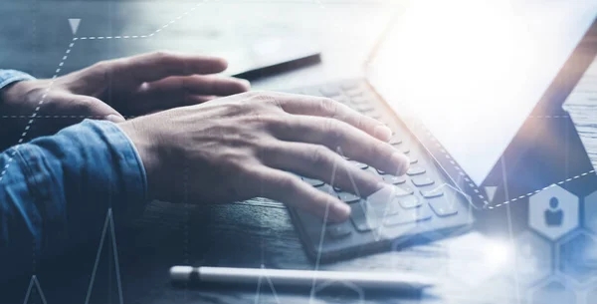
The z-distance from the camera to the white stylus pen at column 298, row 278 is 54 cm.
The z-distance from the camera to the surface at column 579, row 51 is 53 cm.
The depth of the surface at column 383, row 203 is 57 cm.
The surface at column 528, row 113 sits 55 cm from the camera.
From the viewpoint of this photo, the surface at column 74, row 160 is 57 cm away.
The surface at column 579, row 51 and the white stylus pen at column 298, row 278 sit about 23 cm from each other.
Straight-line distance, the surface at column 528, row 113 to the surface at column 383, row 203: 11 cm.
